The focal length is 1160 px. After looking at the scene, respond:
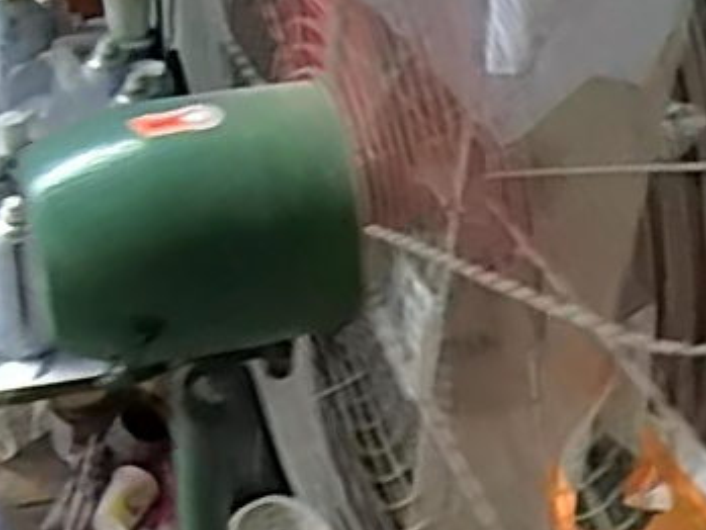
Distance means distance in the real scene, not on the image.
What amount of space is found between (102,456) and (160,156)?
1.08 meters

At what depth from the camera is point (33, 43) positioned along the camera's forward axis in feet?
4.85

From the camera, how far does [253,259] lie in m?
0.62

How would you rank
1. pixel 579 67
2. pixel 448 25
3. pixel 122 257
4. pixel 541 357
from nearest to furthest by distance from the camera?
pixel 122 257
pixel 448 25
pixel 579 67
pixel 541 357

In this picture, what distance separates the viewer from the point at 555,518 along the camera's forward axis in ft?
4.86

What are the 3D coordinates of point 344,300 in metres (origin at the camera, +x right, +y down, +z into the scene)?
(-0.004, 0.019, 0.638)

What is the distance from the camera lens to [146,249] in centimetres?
61.1

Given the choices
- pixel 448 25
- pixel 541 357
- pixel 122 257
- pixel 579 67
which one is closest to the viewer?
pixel 122 257

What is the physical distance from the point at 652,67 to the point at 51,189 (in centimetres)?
81.0

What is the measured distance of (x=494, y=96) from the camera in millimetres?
1161

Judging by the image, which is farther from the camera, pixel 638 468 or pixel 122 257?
pixel 638 468

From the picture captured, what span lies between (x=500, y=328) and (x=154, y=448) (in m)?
0.51

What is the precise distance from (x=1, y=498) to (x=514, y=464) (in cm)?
74.5

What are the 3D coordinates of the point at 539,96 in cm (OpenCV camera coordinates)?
(19.2, -17.4, 120.0)

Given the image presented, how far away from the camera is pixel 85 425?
5.544 ft

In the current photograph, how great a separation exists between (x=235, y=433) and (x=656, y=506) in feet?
1.79

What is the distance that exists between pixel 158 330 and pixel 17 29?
988 millimetres

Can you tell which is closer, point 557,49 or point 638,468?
point 557,49

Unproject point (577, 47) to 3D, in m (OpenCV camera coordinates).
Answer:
(0.228, -0.221, 1.181)

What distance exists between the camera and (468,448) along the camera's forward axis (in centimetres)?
147.7

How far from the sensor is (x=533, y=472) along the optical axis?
147.9 cm

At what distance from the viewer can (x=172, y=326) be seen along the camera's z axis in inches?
24.29

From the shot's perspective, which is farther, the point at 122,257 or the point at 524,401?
the point at 524,401
